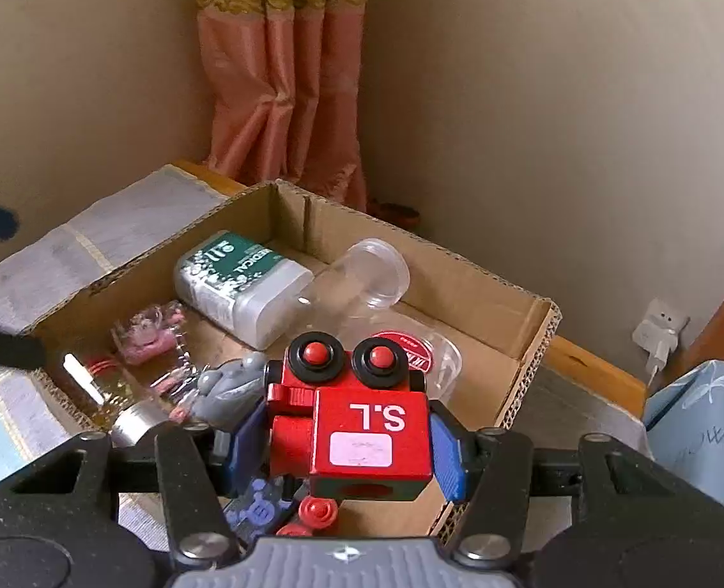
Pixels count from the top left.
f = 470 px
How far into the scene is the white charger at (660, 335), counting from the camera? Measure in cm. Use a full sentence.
The distance from the camera to the white charger at (660, 335) is 76.8 cm.
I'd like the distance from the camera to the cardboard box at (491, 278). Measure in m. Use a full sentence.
Relative to the camera, the cardboard box at (491, 278) sits at a depth of 0.325 m.
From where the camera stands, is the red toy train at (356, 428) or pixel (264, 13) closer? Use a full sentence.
Looking at the red toy train at (356, 428) and pixel (264, 13), the camera sits closer to the red toy train at (356, 428).
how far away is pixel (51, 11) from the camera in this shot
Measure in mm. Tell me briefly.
In camera coordinates, pixel (51, 11) has a depth of 433 mm.
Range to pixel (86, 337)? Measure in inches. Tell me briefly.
The distance from the camera to pixel (86, 337) is 10.9 in.
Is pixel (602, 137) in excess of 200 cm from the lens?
No.
